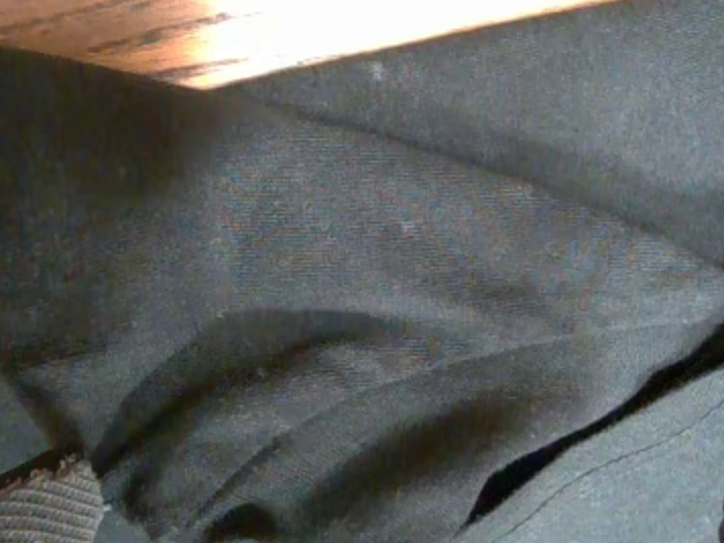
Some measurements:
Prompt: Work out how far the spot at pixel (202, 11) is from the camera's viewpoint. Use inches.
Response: 4.4

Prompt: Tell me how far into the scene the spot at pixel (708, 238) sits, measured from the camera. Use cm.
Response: 15.3

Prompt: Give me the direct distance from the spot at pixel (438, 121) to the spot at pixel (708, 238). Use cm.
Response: 7.7

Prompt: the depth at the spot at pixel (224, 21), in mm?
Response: 114

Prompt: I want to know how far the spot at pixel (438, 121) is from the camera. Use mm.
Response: 128

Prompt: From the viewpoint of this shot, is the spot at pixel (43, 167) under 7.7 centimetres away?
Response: no

